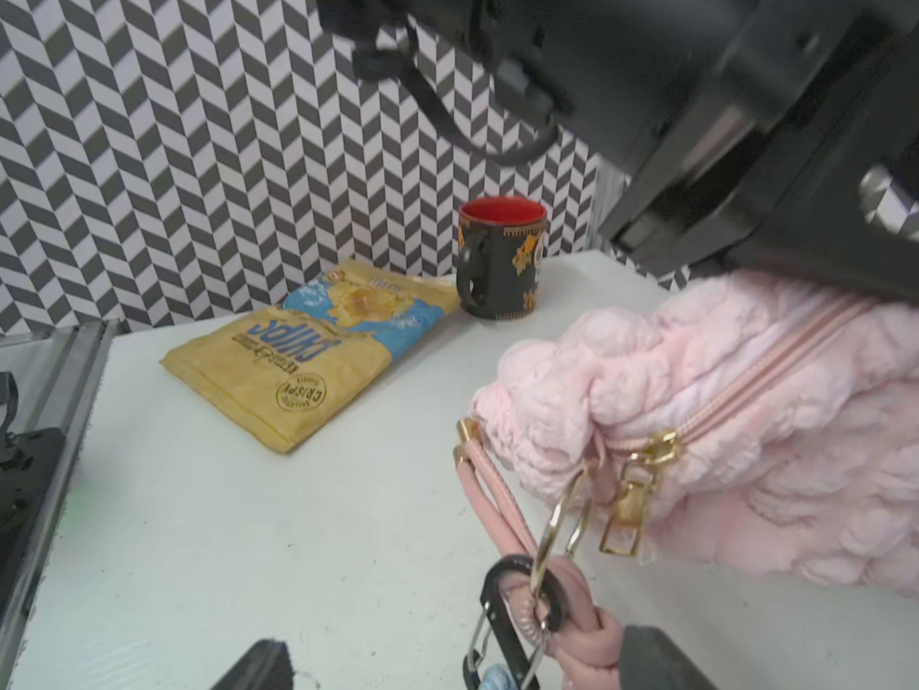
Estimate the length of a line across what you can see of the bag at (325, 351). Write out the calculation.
Real size ≈ 28.8 cm
Opposite edges: (216, 407), (453, 287)
Apparent size = √((453 - 216)² + (407 - 287)²) = 266 px
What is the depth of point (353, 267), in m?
0.581
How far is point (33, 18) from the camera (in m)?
0.406
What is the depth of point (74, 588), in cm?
29.0
